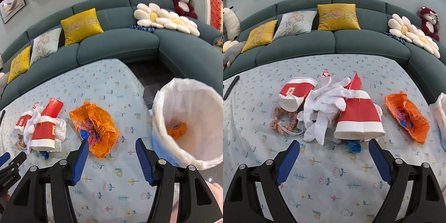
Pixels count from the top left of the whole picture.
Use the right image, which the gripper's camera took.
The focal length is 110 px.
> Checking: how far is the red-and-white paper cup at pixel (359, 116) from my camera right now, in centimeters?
approximately 17.5 centimeters
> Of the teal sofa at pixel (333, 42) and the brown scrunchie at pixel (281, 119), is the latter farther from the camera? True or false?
false
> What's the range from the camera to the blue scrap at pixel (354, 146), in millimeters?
approximately 186 millimeters
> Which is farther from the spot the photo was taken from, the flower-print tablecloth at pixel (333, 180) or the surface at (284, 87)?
the surface at (284, 87)
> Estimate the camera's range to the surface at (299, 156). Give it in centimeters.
approximately 18.2 centimeters
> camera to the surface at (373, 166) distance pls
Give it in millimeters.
approximately 171 millimeters
